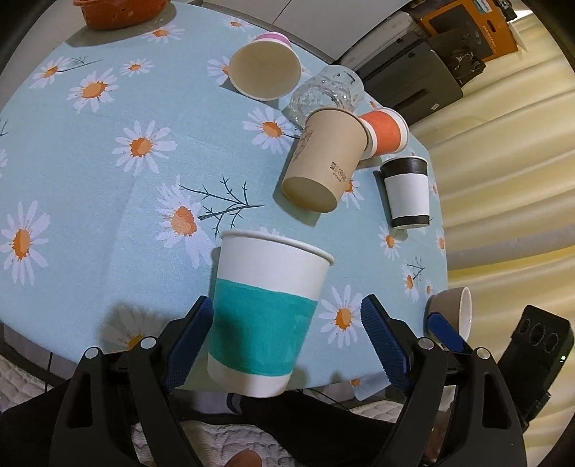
Question: Can you tell how far the point at (392, 304) is from the camera?
Answer: 262mm.

Question: Which is nearer in depth, the point at (384, 258) or the point at (303, 302)?
Answer: The point at (303, 302).

Question: Does the point at (151, 238) appear closer to the camera than the point at (279, 365) in this picture?
Answer: No.

Question: Find the distance between the point at (474, 285) and the camera.
Answer: 633mm.

Question: depth of the point at (316, 73)
Answer: 289mm.

Question: I want to know how far the point at (279, 365) is from the point at (474, 285).
Answer: 910mm.

